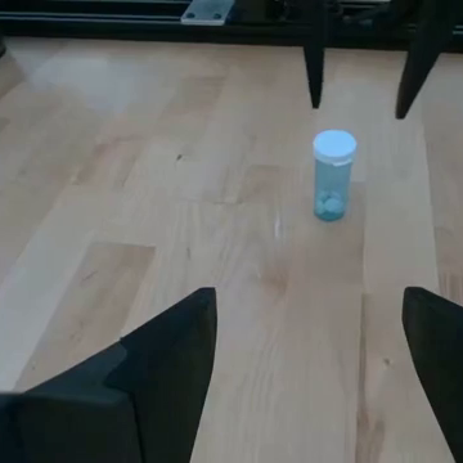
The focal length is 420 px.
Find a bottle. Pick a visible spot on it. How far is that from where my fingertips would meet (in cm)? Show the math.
Where the fingertips would meet: at (313, 308), depth: about 11.0 cm
Bottle: at (336, 143), depth: about 25.3 cm
Forward = object depth - fingertip depth = 25.3 - 11.0 = 14.3 cm
Right of the fingertips: about 2.7 cm
Down from the fingertips: about -7.5 cm
Straight-line distance = sqrt(forward^2 + right^2 + down^2) = sqrt(14.3^2 + 2.7^2 + (-7.5)^2) = 16.4 cm
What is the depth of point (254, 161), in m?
0.337
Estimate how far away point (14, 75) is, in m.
0.439
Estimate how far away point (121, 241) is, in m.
0.291
